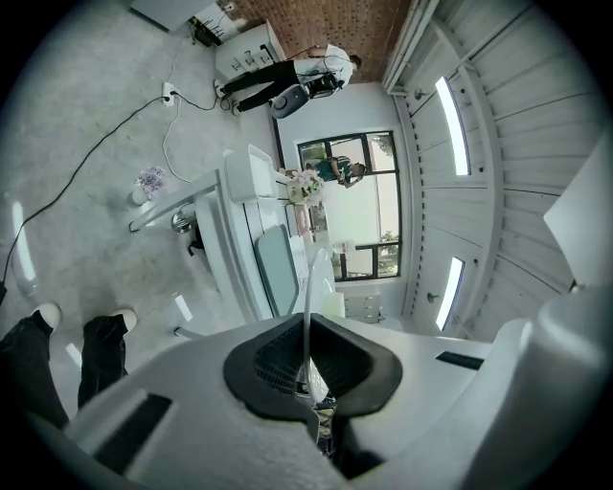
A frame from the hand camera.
Work out how far the spot at (396, 267) is from the camera's viewpoint. Tell me briefly. Answer: Roughly 3.46 metres from the viewpoint.
The spot at (348, 268) from the spot at (398, 228), distance? Tell me briefly. Answer: About 1.65 metres.
Estimate how far the spot at (390, 288) lies from the spot at (306, 241) in the physical scene. Tell me briefly. Answer: The distance is about 2.47 metres.
How far off is the spot at (306, 241) from whoever took this picture? Tell me briefly. Answer: I'd estimate 3.29 metres.
Find the distance between the spot at (348, 268) and the camera. Tell me briefly. Answer: 3.74 metres.
Estimate the camera's range to the spot at (387, 241). Tell me briefly. Answer: About 3.32 metres.
Find the real distance, not the image one, between the spot at (396, 267) and the spot at (387, 241). Tell me briefly. Answer: I'd say 0.80 metres.
